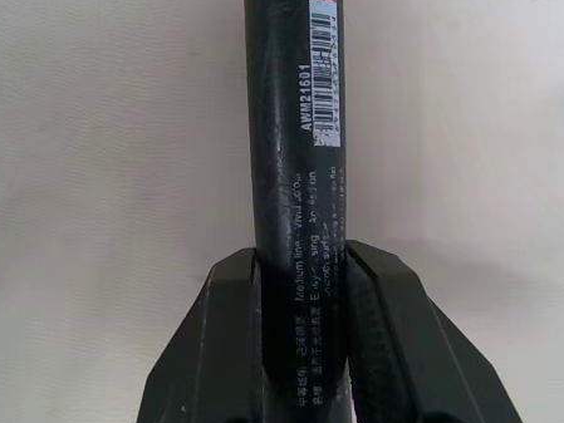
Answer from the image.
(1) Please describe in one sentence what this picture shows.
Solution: A dark gripper with two jaws is positioned around a black, pen-like marker bearing printed text and a barcode, above a plain pale surface.
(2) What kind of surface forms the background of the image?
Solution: A plain, pale surface
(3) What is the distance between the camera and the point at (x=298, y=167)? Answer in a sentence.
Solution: The point at (x=298, y=167) sits about 8.4 centimeters away.
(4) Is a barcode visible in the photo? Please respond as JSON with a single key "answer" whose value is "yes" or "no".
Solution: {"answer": "yes"}
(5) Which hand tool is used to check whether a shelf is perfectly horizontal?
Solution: A spirit level
